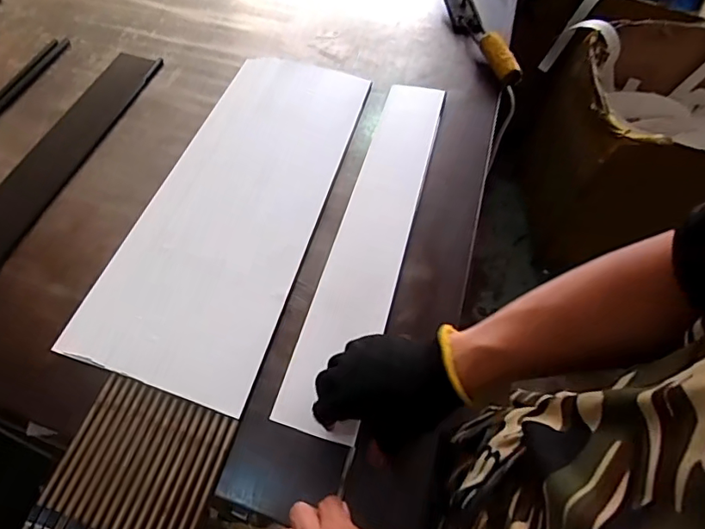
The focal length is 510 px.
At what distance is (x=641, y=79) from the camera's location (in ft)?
4.92

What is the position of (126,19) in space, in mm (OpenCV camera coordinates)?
(-422, -458, 871)

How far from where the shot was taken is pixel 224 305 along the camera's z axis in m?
0.60

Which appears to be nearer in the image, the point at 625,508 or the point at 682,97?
the point at 625,508

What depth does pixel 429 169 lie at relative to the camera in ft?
2.50

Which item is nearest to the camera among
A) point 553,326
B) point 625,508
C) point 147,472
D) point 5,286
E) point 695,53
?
point 625,508

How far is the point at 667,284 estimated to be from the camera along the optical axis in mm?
393

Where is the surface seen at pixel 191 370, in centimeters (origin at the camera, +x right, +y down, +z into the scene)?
(-17.7, 11.6, 54.1)

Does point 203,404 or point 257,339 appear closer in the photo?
point 203,404

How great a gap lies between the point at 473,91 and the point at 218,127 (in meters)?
0.43

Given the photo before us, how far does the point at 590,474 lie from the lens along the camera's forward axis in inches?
12.82

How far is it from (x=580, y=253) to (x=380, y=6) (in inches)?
39.55

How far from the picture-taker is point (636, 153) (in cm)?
119.1

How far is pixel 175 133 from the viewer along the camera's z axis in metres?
0.73

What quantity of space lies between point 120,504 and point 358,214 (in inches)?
16.87

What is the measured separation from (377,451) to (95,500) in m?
0.28

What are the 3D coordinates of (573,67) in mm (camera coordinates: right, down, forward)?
(588, -535, 1428)

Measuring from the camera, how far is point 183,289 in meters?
0.60

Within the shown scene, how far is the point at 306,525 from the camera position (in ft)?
1.43

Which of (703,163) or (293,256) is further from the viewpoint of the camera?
(703,163)

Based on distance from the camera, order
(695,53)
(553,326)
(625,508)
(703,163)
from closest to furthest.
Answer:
(625,508)
(553,326)
(703,163)
(695,53)

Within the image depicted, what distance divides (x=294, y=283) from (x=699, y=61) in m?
1.40

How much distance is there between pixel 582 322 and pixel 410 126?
45.9 cm
